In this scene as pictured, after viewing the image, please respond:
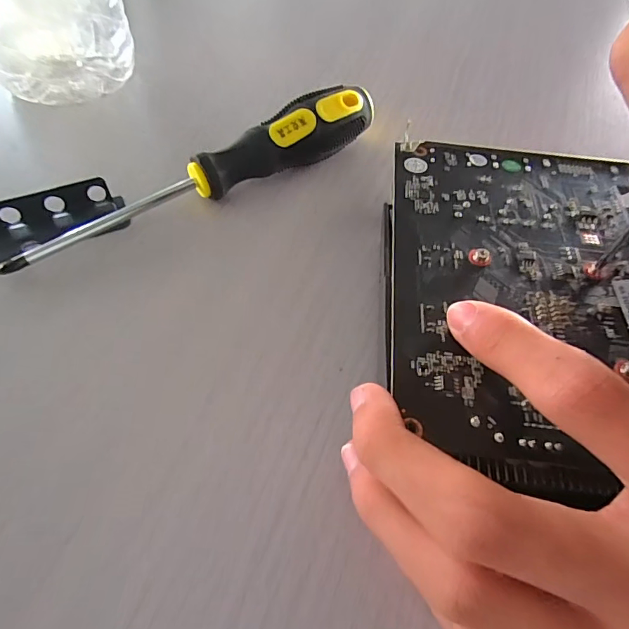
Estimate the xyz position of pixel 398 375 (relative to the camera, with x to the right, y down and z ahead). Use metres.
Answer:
(0.026, 0.019, 0.137)

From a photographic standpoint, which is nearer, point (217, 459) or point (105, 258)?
point (217, 459)

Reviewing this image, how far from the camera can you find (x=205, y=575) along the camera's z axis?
0.129m

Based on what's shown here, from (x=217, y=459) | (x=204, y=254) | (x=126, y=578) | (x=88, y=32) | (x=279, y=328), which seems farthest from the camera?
(x=88, y=32)

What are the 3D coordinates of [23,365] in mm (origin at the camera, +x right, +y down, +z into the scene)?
(-114, 20, 173)

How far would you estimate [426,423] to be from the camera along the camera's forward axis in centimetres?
12.8

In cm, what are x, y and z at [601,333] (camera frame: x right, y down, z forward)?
(9.7, 0.6, 15.0)

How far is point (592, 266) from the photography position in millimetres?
165

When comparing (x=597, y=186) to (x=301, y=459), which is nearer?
(x=301, y=459)

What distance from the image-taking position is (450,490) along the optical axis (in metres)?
0.100

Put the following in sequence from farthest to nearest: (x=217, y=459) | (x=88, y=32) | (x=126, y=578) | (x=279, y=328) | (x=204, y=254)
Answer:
(x=88, y=32) > (x=204, y=254) > (x=279, y=328) > (x=217, y=459) > (x=126, y=578)

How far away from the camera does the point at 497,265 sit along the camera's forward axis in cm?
16.5

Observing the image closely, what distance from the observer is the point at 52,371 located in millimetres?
170

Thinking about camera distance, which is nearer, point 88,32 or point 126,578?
point 126,578

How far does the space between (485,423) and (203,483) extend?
9.2cm

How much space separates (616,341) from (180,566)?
15.7 cm

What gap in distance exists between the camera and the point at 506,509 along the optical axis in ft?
0.317

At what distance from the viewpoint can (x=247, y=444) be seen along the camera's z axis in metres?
0.152

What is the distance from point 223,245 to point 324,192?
6.5 centimetres

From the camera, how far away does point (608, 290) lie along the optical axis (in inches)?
6.33

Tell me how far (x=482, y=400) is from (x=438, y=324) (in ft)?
0.094

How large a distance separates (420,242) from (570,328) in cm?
6.0

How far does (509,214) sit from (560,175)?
41 millimetres
